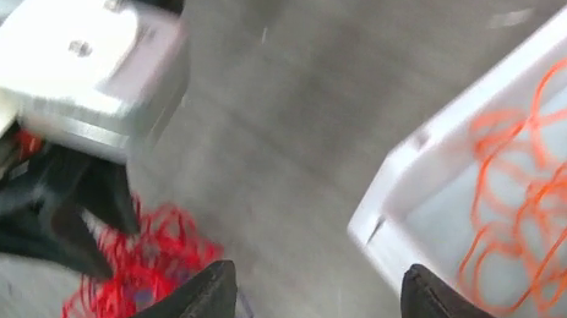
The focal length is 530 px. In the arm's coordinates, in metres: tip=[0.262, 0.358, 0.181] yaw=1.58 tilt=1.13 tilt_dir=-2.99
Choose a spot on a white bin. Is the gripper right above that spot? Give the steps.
White bin: pixel (388, 223)
Going straight down, the gripper lands at: (402, 307)
Gap right in the picture ≈ 0.001 m
Gap up in the picture ≈ 0.040 m
Picture right, in the arm's axes = (cos(yaw), sin(yaw)) = (cos(1.58), sin(1.58)) = (-0.009, 1.000)
Picture up, in the arm's axes = (-sin(yaw), cos(yaw)) = (-1.000, -0.009)
Move = gap right × picture right + gap up × picture up = 0.001 × (-0.009, 1.000) + 0.040 × (-1.000, -0.009) = (-0.040, 0.001) m
Target = tip + move = (0.262, 0.358) + (-0.040, 0.001) = (0.222, 0.359) m
Distance to move = √((-0.040)² + 0.001²) = 0.040 m
Lined up (within 0.02 m)? 0.040 ≥ 0.02, so no
